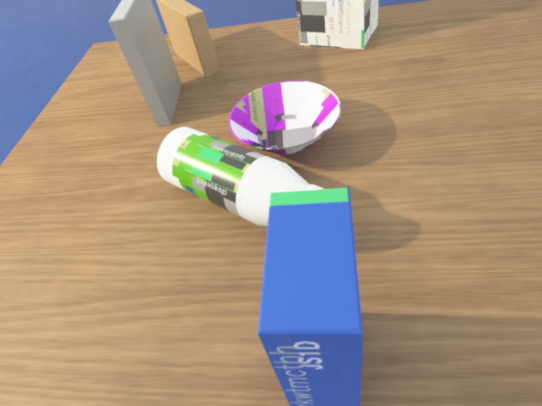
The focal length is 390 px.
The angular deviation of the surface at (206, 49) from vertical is 0 degrees.
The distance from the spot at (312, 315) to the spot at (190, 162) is 0.17 meters.
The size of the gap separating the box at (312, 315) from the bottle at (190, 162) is 0.04 meters.
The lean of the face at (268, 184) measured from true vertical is 62 degrees.
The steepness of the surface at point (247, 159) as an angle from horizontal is 7 degrees.
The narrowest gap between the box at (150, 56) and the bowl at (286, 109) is 0.07 meters.
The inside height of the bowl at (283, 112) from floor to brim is 0.02 meters.
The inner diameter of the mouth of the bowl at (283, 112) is 0.08 meters.
